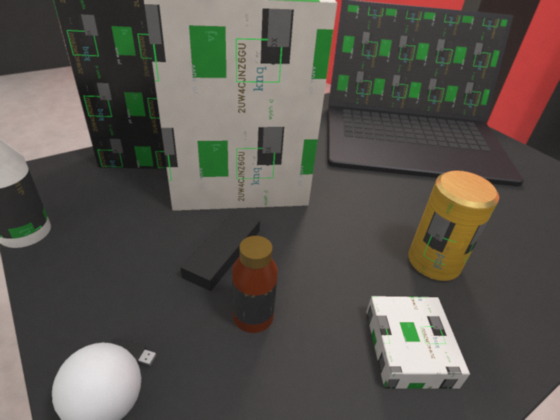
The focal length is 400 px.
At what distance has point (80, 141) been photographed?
2345 mm

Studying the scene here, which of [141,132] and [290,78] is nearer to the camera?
[290,78]

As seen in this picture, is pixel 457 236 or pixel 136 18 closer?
pixel 457 236

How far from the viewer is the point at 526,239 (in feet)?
1.84

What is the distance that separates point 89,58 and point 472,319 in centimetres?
56.5

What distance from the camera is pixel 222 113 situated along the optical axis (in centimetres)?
47.6

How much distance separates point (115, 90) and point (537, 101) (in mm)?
2657

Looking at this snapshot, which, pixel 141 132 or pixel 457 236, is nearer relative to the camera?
pixel 457 236

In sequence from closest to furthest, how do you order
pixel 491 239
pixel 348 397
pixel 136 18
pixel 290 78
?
pixel 348 397 → pixel 290 78 → pixel 136 18 → pixel 491 239

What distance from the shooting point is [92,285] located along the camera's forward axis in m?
0.45

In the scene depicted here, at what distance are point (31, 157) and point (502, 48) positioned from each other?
7.435ft

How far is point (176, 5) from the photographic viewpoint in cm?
39.6

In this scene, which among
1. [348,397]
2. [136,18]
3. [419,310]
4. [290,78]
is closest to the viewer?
[348,397]

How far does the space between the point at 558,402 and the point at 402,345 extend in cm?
131.8

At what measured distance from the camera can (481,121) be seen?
0.82 m

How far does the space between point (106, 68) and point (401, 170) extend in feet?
1.52

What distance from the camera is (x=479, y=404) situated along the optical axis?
37.5 centimetres

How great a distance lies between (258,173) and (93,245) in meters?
0.23

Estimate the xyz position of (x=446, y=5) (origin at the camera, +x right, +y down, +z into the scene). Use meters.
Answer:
(1.031, -1.264, 2.484)

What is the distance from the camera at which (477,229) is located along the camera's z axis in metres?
0.44

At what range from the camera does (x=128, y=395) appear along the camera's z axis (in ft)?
1.04

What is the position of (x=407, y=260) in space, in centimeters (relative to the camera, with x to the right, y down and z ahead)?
(16.4, 6.4, 51.5)

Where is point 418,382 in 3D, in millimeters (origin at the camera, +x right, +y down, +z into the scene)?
(129, 161, 375)
